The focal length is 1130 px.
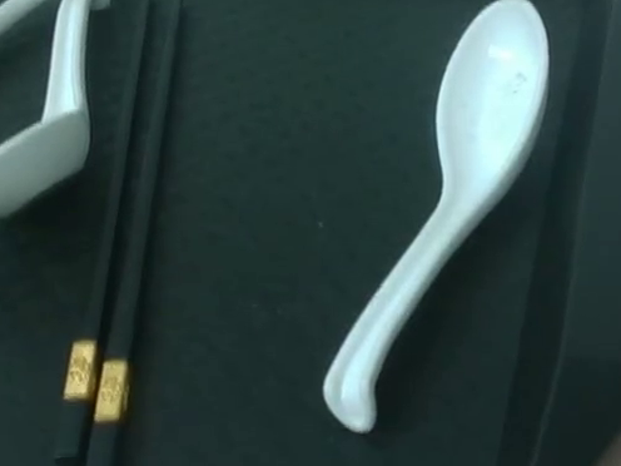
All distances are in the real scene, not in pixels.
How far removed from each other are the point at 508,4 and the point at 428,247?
0.362 feet

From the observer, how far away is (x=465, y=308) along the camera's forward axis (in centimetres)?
32.8

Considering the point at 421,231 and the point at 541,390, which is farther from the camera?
the point at 421,231

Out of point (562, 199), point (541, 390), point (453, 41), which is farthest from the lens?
point (453, 41)

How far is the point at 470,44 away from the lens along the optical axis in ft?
1.283

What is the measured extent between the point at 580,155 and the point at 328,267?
83 mm

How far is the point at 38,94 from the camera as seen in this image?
0.435 m

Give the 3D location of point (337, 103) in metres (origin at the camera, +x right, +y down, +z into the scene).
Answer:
(0.010, -0.047, 0.413)

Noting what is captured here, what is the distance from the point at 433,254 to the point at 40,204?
5.52 inches

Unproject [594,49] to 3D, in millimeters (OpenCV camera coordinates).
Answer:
(95, -62, 381)

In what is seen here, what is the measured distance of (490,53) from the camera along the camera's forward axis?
384 mm

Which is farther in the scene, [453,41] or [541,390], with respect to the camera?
[453,41]

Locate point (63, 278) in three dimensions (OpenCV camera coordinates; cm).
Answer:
(-7.6, 1.4, 35.7)

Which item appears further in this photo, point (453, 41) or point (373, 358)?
point (453, 41)

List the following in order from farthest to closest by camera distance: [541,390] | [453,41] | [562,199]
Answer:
1. [453,41]
2. [562,199]
3. [541,390]

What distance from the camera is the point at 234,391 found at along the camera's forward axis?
314 mm

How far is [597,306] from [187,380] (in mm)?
116

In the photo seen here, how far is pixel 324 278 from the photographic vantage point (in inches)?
13.60

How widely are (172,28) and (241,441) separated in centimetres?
21.3

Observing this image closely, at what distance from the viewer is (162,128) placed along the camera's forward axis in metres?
0.412

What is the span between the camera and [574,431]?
26.4cm

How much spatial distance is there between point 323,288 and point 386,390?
4.6 centimetres

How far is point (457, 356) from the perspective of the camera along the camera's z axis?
12.40 inches
